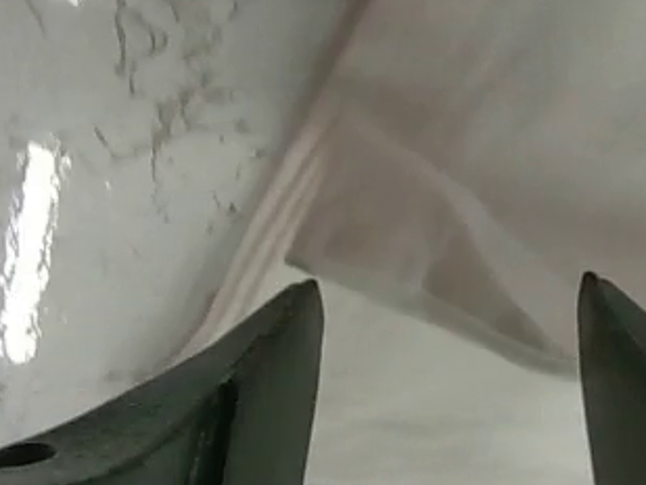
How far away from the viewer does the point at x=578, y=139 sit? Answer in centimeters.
Approx. 16.5 centimeters.
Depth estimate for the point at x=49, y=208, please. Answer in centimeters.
Approx. 18.1 centimeters.
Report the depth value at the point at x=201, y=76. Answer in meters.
Approx. 0.156 meters.
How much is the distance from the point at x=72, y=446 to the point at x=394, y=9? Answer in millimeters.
Approx. 95 millimeters.
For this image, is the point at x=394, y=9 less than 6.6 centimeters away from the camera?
No.
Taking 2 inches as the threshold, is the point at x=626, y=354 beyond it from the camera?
Yes.
